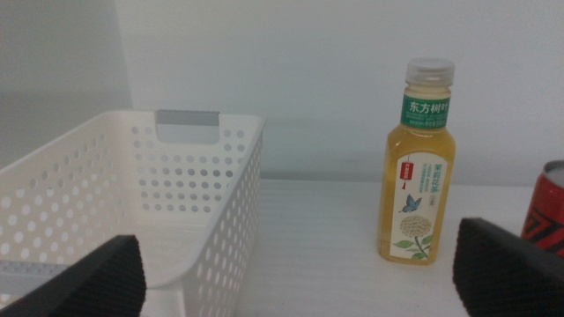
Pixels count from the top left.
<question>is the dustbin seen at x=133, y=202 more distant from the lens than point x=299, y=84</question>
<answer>no</answer>
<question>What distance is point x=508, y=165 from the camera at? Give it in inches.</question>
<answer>23.1 in</answer>
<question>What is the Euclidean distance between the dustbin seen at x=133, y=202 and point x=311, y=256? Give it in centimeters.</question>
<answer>21.8 cm</answer>
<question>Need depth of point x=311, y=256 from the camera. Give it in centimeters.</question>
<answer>43.4 cm</answer>
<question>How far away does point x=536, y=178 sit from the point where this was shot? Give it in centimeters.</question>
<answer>59.1 cm</answer>
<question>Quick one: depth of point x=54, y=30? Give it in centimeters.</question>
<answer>55.7 cm</answer>
